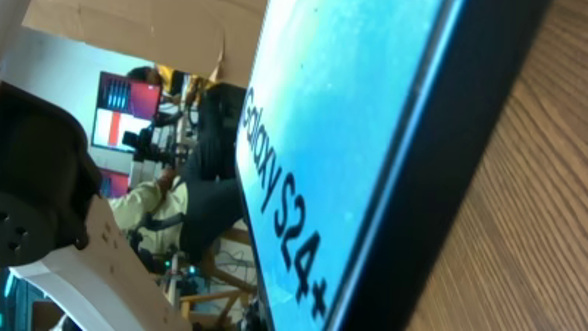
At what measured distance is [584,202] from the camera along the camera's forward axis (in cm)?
23.9

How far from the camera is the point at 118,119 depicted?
278.1cm

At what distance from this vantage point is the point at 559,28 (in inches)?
10.94

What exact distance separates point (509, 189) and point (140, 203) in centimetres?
182.0

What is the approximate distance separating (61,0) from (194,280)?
4.599 ft

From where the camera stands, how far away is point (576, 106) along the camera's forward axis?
255mm

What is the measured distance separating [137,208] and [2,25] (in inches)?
70.13

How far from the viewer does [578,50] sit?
262 millimetres

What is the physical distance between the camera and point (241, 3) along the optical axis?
0.79 meters

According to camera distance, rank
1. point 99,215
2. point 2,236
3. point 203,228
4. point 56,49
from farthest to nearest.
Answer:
point 56,49 > point 203,228 > point 99,215 > point 2,236

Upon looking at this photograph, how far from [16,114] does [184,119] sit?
2.88 meters

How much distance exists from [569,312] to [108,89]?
2875 mm

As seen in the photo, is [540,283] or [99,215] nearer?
[540,283]

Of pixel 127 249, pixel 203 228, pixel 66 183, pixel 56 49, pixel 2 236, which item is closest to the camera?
pixel 2 236

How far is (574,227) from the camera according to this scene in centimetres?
24.1

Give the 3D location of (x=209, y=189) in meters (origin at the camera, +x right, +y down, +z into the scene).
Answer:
(-0.347, 0.097, 1.961)

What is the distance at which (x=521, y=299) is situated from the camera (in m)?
0.26

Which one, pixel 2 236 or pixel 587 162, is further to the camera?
pixel 2 236

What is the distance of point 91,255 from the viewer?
310 millimetres

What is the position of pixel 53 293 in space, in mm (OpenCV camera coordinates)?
(-164, 87, 321)

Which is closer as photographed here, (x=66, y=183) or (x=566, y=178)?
(x=566, y=178)

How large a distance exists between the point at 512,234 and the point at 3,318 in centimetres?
469.5

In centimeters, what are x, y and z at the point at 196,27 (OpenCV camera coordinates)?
(-16.6, -23.4, 81.0)
